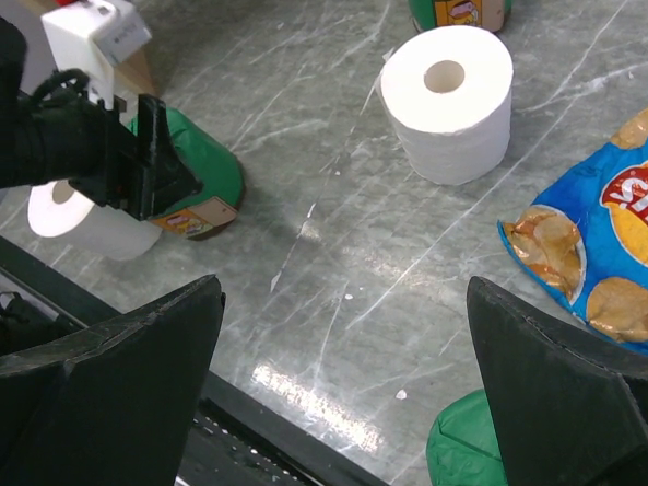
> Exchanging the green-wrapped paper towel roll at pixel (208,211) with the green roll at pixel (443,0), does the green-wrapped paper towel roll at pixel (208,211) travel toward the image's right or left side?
right
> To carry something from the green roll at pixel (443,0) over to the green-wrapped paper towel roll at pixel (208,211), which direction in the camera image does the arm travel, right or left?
left
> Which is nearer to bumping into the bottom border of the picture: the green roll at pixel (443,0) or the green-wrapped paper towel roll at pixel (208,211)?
the green-wrapped paper towel roll
